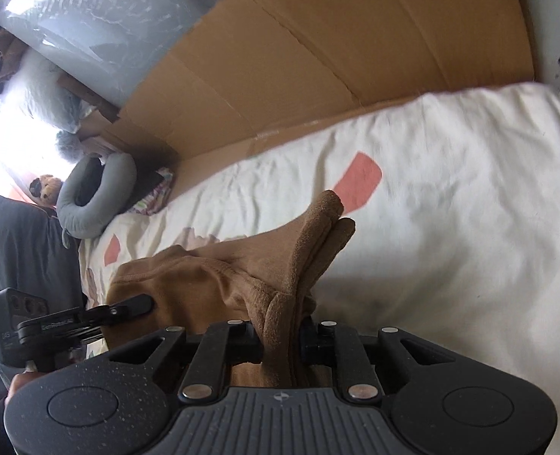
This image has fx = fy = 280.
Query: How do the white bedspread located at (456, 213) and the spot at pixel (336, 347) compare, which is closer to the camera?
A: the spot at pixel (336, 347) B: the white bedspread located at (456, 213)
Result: A: the spot at pixel (336, 347)
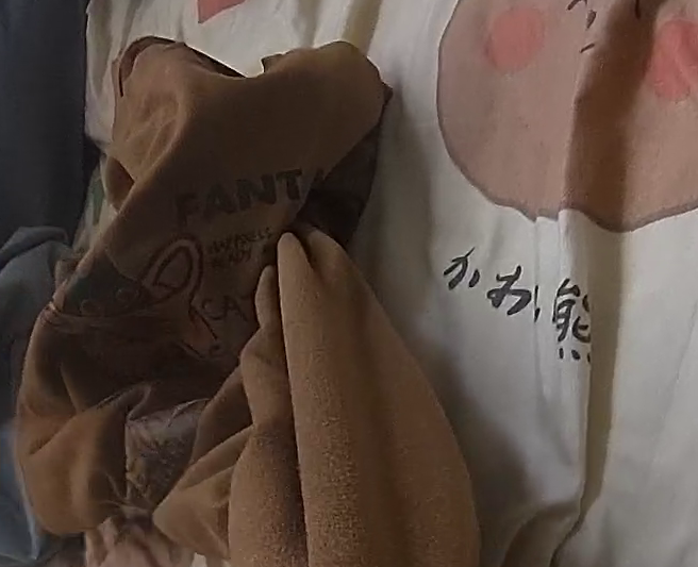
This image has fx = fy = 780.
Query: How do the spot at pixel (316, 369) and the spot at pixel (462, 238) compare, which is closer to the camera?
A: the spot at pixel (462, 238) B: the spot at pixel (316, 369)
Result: B: the spot at pixel (316, 369)
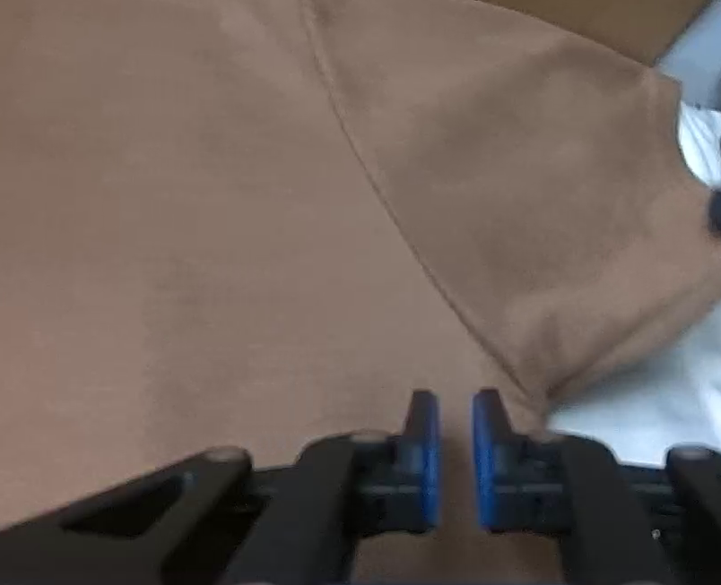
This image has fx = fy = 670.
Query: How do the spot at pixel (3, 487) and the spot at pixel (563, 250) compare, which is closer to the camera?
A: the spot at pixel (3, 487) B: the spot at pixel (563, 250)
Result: A: the spot at pixel (3, 487)
